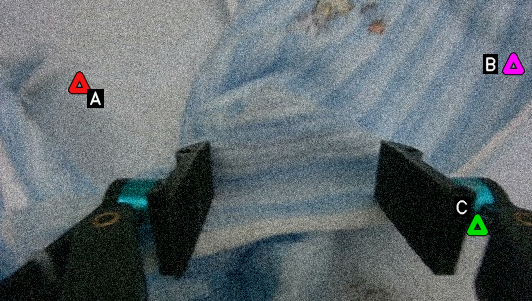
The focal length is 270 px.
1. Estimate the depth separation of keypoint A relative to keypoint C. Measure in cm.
12.8 centimetres
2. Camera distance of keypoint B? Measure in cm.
14.5 centimetres
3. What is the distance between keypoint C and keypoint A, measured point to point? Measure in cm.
23.6 centimetres
